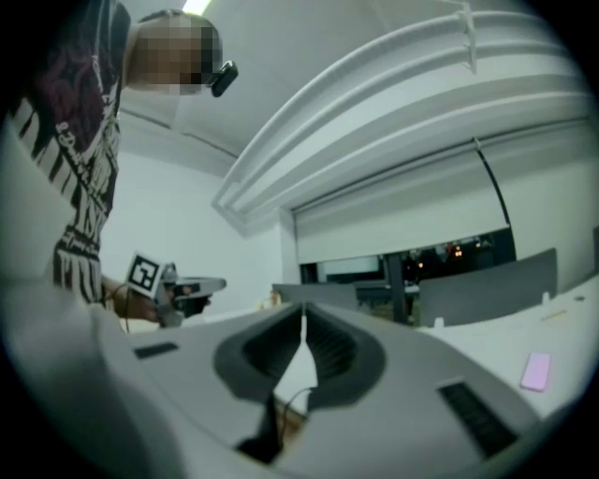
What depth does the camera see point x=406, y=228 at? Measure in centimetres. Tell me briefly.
Seen from the camera, point x=406, y=228 lies at a depth of 81.4 cm.
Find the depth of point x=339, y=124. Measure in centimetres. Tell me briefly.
From the lens, point x=339, y=124 is about 89.8 cm away.
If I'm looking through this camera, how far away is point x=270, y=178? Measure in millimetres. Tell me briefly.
The camera is separated from point x=270, y=178 by 1494 mm.
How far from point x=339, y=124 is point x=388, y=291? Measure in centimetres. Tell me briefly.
The distance separating point x=388, y=291 and point x=339, y=124 is roughly 129.5 cm.
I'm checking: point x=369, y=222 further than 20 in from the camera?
yes
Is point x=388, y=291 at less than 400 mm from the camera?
no
